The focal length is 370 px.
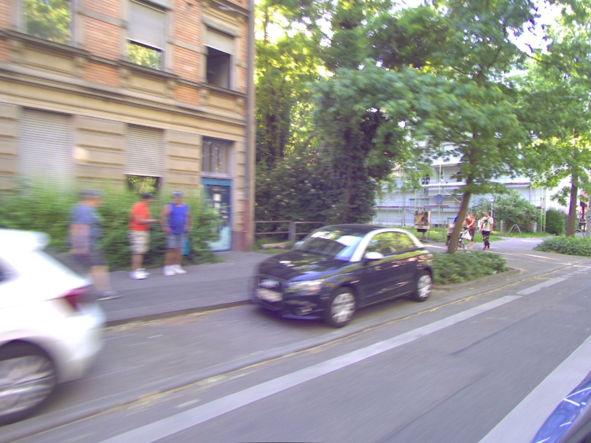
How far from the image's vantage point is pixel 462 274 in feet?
30.8

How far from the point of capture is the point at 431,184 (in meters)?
37.4

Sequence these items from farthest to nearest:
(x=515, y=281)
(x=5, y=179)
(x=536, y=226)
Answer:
(x=536, y=226) → (x=515, y=281) → (x=5, y=179)

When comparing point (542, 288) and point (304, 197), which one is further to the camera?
point (304, 197)

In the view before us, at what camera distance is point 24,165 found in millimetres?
8285

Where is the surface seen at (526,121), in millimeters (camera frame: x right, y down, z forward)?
(6179, -2590, 10063)

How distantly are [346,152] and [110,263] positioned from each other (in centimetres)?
1017

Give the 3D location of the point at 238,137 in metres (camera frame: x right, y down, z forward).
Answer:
(-1.89, -2.65, 11.96)

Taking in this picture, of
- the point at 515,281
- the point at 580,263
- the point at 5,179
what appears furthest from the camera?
the point at 580,263

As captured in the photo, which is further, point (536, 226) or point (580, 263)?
point (536, 226)

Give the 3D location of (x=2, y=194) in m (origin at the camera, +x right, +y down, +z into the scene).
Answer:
(-6.43, -0.57, 7.77)

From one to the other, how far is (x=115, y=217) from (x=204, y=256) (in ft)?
7.93

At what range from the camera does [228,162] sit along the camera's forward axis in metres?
12.5

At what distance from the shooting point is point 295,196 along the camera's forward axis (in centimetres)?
1531

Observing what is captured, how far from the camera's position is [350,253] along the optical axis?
587 centimetres

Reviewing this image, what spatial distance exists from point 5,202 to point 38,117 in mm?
2075

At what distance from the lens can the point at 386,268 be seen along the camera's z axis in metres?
6.25

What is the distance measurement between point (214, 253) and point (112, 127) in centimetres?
442

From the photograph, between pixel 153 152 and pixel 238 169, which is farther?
pixel 238 169

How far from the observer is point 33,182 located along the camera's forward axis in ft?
22.4

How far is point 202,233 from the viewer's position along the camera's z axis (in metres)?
9.56

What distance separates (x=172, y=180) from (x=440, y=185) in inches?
1265

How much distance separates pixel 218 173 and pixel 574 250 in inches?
630
